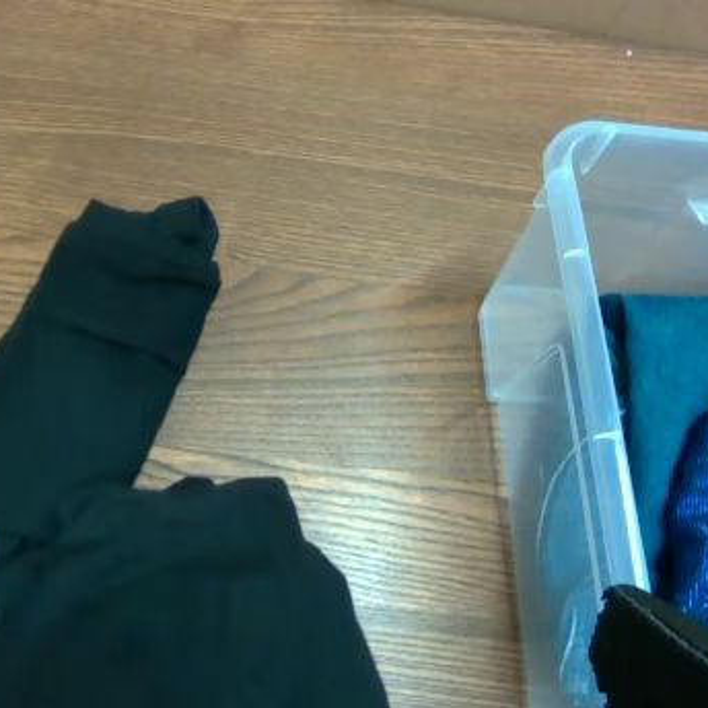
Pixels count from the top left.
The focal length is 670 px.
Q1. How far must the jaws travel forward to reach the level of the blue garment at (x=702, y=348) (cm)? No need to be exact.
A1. 25 centimetres

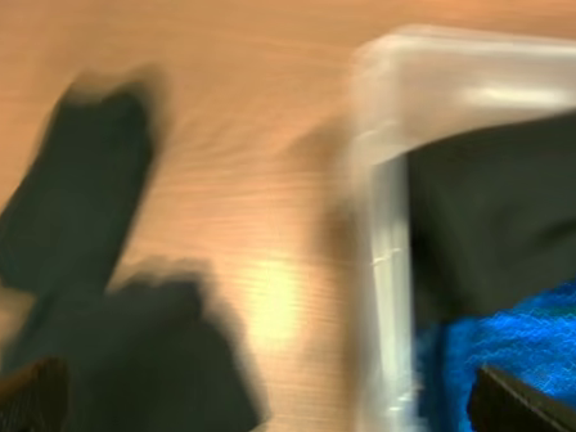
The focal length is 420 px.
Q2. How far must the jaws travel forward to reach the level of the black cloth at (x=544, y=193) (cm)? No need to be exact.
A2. 18 centimetres

